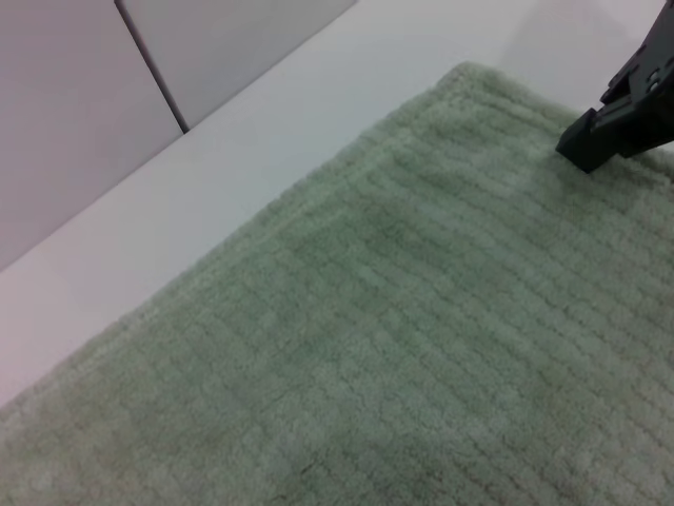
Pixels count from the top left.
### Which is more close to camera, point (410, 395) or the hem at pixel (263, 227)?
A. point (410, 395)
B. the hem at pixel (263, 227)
A. point (410, 395)

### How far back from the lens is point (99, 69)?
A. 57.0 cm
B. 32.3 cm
B. 32.3 cm

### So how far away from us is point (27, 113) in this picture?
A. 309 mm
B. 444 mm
A. 309 mm

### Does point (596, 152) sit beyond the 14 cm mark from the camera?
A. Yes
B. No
A. Yes

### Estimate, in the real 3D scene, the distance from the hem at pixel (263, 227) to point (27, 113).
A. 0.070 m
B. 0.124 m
B. 0.124 m

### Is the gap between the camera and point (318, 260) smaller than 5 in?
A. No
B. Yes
A. No

